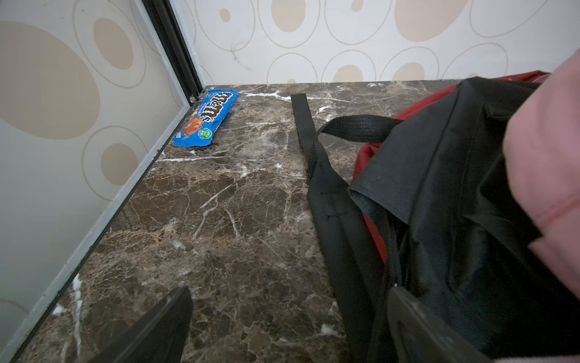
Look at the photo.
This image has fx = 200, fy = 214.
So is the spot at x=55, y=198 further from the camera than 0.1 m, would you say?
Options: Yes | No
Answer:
Yes
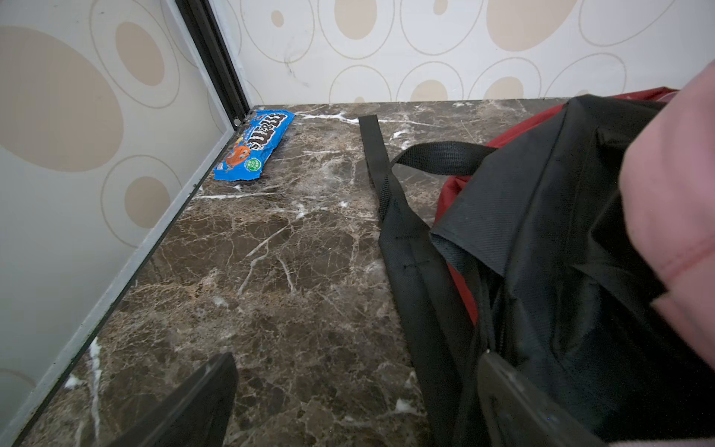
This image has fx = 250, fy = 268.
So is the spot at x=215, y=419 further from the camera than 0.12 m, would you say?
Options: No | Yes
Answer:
No
